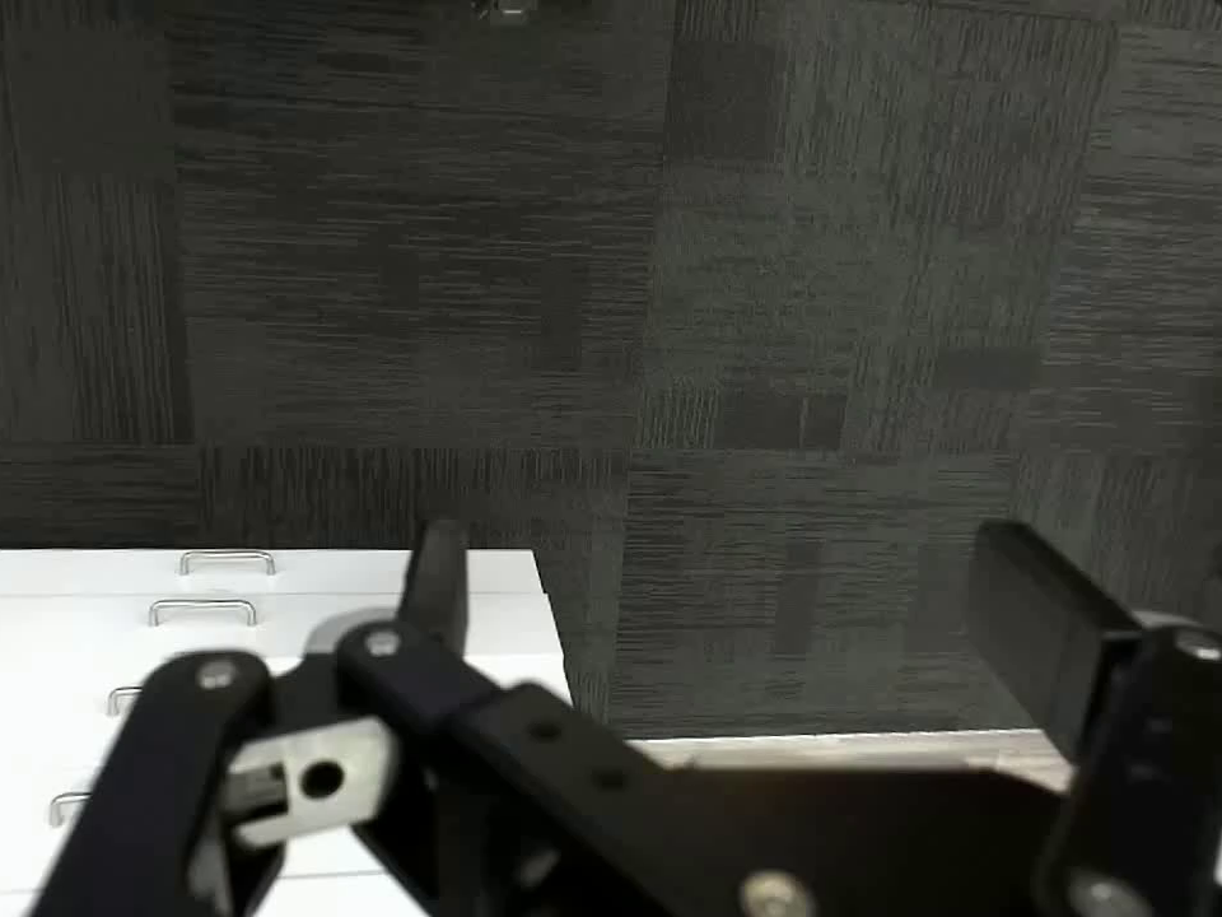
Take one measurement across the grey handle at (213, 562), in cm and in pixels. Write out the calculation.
Physical size ≈ 12.4 cm
Endpoints: (180, 562), (274, 562)
Apparent size = 274 − 180 = 94 px
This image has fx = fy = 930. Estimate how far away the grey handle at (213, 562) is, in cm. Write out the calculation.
Depth = focal length × physical size ÷ apparent size = 930 × 12.4 ÷ 94 = 122.7 cm
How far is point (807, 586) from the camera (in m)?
1.525
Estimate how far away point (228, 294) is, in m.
1.210
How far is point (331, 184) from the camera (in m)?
1.181
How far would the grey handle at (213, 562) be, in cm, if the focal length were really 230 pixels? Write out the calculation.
Depth = focal length × physical size ÷ apparent size = 230 × 12.4 ÷ 94 = 30.3 cm
